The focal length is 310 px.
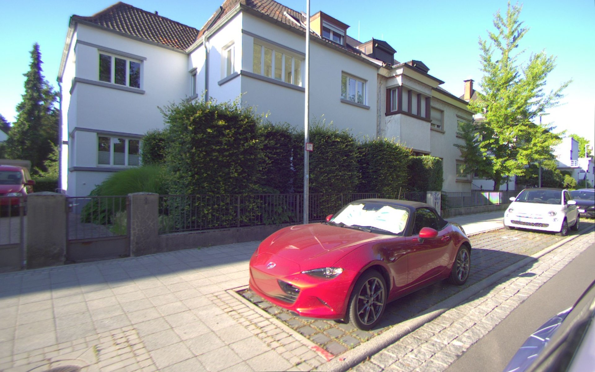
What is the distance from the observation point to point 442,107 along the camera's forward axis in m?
20.0

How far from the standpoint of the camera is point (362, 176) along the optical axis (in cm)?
1148

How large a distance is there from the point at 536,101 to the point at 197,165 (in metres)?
22.3

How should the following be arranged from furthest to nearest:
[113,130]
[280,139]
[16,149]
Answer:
[16,149] → [113,130] → [280,139]

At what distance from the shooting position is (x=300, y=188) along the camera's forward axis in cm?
940

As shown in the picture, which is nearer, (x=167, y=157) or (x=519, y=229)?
(x=167, y=157)

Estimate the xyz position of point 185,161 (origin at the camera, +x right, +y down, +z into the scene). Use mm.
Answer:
(-2307, -436, 6542)

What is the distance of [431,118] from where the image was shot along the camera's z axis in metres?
17.1

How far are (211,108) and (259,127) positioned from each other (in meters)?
2.25

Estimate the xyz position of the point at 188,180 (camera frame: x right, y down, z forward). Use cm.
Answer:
(-219, -5, 641)

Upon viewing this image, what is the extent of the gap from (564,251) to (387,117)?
10.0 metres

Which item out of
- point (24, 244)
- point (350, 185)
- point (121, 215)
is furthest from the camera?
point (350, 185)

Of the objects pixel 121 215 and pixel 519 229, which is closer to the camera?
pixel 121 215

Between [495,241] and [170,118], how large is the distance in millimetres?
8781

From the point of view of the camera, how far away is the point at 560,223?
957 cm

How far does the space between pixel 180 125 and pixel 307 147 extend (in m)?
3.16

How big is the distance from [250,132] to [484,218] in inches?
433

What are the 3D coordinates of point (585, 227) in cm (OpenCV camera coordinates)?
(1106, 162, 1164)

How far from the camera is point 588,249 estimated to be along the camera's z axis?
740 cm

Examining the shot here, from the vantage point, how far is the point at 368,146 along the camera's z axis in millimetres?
11186

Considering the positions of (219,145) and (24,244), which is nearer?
(24,244)

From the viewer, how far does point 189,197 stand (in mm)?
6521

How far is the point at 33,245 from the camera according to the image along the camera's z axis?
4.71 metres
